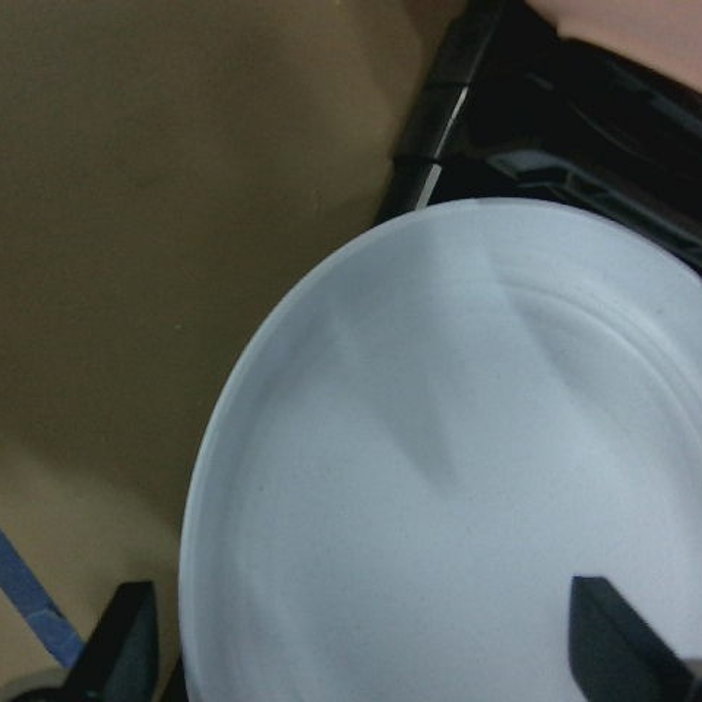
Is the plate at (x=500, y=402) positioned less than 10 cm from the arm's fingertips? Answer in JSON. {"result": true}
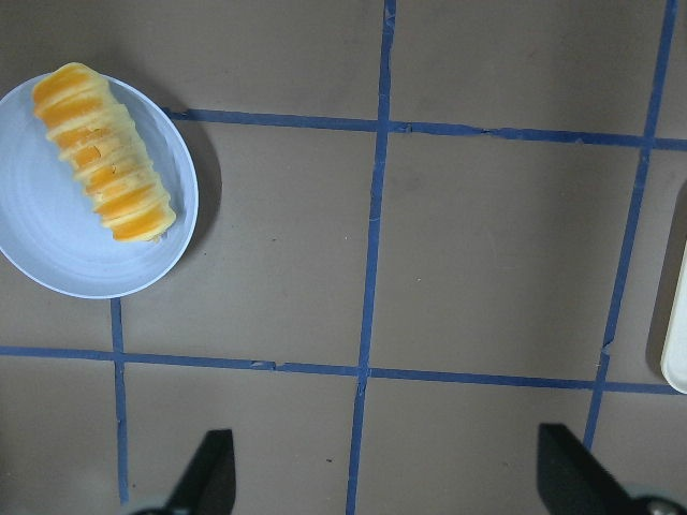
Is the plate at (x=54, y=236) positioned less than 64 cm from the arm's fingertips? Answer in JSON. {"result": true}
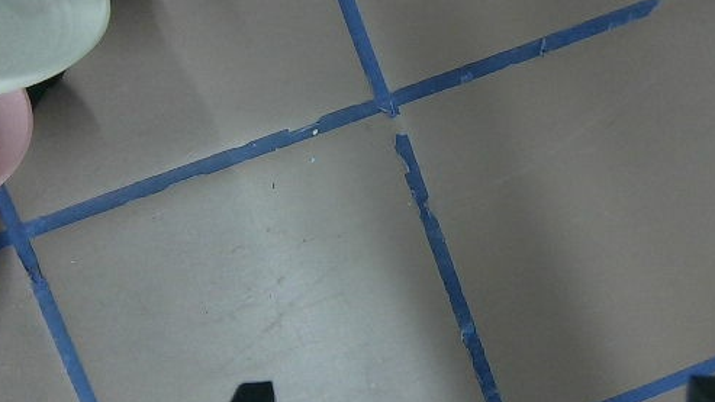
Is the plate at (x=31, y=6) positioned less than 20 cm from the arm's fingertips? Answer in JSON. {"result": false}
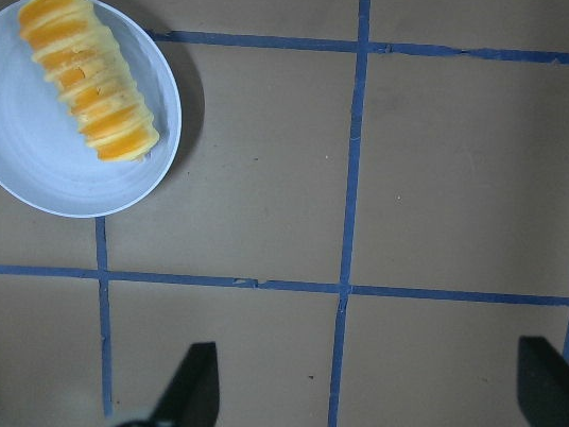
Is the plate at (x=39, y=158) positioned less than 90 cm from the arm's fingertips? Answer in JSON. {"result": true}
